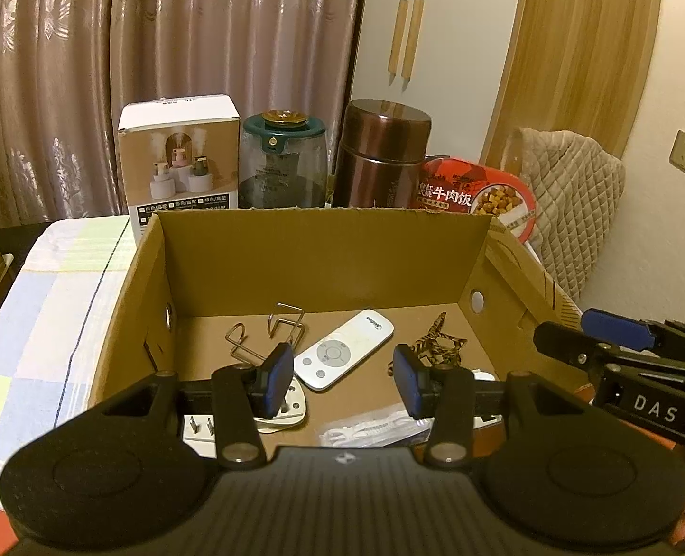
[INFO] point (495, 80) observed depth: 515 mm
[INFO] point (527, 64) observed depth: 472 mm
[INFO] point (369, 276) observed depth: 364 mm
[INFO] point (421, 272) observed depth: 377 mm
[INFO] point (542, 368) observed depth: 275 mm
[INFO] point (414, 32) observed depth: 708 mm
